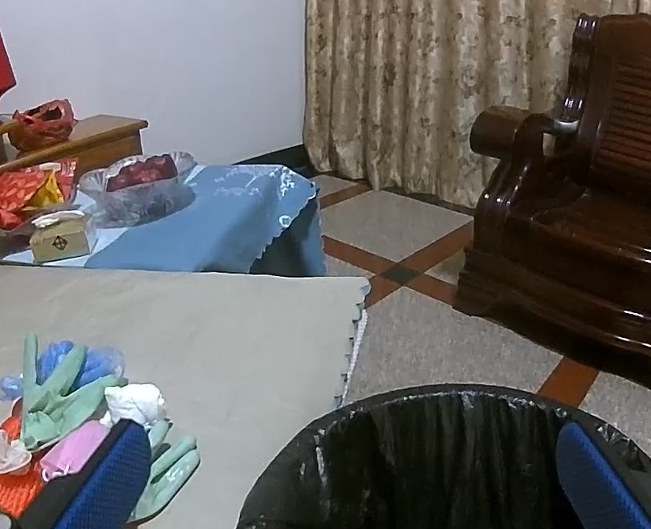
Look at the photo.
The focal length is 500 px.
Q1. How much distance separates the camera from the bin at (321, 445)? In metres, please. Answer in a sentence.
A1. In camera coordinates, the bin at (321, 445) has a depth of 0.40m.

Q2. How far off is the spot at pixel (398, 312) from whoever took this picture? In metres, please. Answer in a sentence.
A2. The range from the camera to the spot at pixel (398, 312) is 1.52m.

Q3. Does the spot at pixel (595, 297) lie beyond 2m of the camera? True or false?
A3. False.

